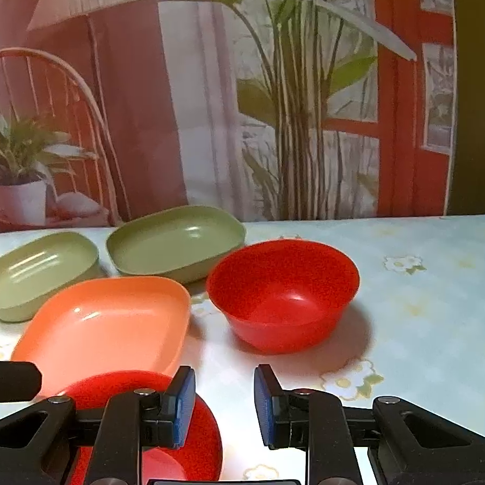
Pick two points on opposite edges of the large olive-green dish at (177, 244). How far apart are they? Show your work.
True size ≈ 14.8 cm
Opposite edges: (114, 265), (244, 227)
Size in the image = √((244 - 114)² + (265 - 227)²) = 135 px
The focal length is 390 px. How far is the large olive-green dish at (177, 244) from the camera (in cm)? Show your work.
Depth = focal length · true size / size in the image = 390 · 14.8 / 135 = 42.8 cm
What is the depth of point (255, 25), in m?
0.42
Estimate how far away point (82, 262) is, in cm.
43.9
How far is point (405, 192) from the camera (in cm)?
49.0
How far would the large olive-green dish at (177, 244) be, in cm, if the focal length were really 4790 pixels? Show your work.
Depth = focal length · true size / size in the image = 4790 · 14.8 / 135 = 525.1 cm
